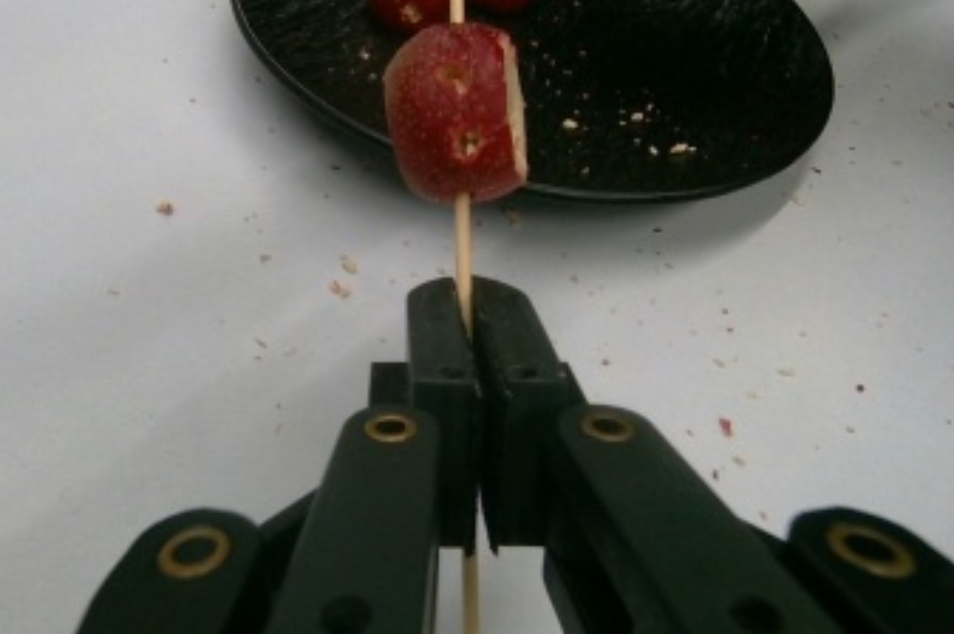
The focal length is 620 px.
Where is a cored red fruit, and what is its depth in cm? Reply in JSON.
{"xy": [451, 86], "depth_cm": 8.3}
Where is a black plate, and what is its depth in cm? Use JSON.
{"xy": [672, 60], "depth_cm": 22.3}
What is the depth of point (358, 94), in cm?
17.9
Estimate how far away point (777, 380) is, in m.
0.157
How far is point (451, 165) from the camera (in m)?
0.089
